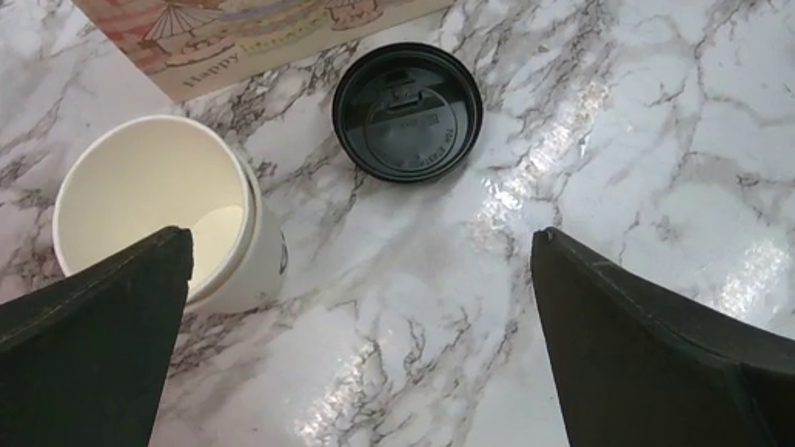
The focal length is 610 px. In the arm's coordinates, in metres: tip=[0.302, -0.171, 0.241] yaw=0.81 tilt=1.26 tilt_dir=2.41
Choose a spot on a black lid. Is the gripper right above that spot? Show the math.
Black lid: at (405, 104)
Spot straight below the gripper: (411, 337)
Offset right in the image ≈ 0.001 m
Offset up in the image ≈ 0.141 m
Image right, in the arm's axes = (cos(yaw), sin(yaw)) = (cos(0.81), sin(0.81)) = (0.689, 0.724)
Image up, in the arm's axes = (-sin(yaw), cos(yaw)) = (-0.724, 0.689)
Move = offset right × image right + offset up × image up = 0.001 × (0.689, 0.724) + 0.141 × (-0.724, 0.689) = (-0.101, 0.098) m
New position = tip + move = (0.302, -0.171) + (-0.101, 0.098) = (0.201, -0.073) m
Length of the move = √((-0.101)² + 0.098²) = 0.141 m
Lined up (within 0.02 m)? 0.141 ≥ 0.02, so no
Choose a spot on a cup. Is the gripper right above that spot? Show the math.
Cup: at (159, 171)
Spot straight below the gripper: (411, 337)
Offset right in the image ≈ -0.121 m
Offset up in the image ≈ 0.072 m
Image right, in the arm's axes = (cos(yaw), sin(yaw)) = (cos(0.81), sin(0.81)) = (0.689, 0.724)
Image up, in the arm's axes = (-sin(yaw), cos(yaw)) = (-0.724, 0.689)
Move = offset right × image right + offset up × image up = -0.121 × (0.689, 0.724) + 0.072 × (-0.724, 0.689) = (-0.135, -0.038) m
New position = tip + move = (0.302, -0.171) + (-0.135, -0.038) = (0.167, -0.209) m
Length of the move = √((-0.135)² + (-0.038)²) = 0.140 m
Lined up (within 0.02 m)? 0.140 ≥ 0.02, so no
